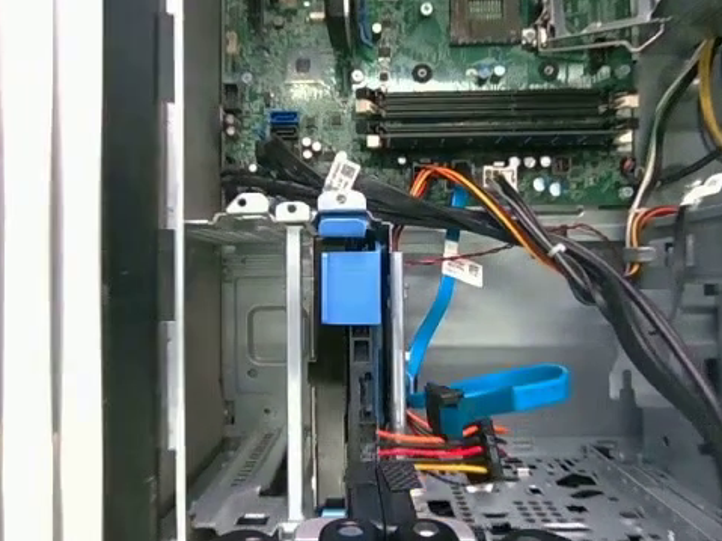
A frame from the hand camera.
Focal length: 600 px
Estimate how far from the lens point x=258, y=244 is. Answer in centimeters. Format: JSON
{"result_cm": 36.8}
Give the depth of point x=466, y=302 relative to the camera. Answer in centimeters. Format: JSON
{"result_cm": 37.3}
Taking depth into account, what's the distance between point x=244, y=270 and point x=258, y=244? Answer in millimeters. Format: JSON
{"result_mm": 18}
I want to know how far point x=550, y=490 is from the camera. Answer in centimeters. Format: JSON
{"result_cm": 30.8}
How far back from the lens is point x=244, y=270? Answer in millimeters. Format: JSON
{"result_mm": 369}
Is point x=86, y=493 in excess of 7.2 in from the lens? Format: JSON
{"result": true}
